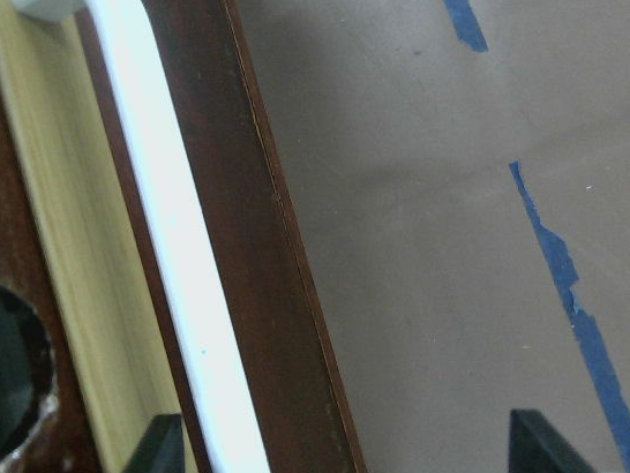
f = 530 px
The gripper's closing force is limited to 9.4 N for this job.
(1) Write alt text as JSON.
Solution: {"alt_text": "Wrist camera view of a long white bar beside dark brown and pale yellow strips, next to a dull brown surface with torn blue tape."}
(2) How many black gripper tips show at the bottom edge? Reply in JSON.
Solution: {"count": 2}
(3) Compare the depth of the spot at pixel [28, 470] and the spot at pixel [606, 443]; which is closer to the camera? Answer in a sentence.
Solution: Pretty sure it's the spot at pixel [28, 470].
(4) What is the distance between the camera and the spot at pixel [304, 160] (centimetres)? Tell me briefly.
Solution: Close to 28.2 centimeters.
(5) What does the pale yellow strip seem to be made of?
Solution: It seems to be made of wood.
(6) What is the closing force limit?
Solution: 9.4 N
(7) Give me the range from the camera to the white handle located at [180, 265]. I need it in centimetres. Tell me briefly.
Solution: Around 10.9 centimeters.
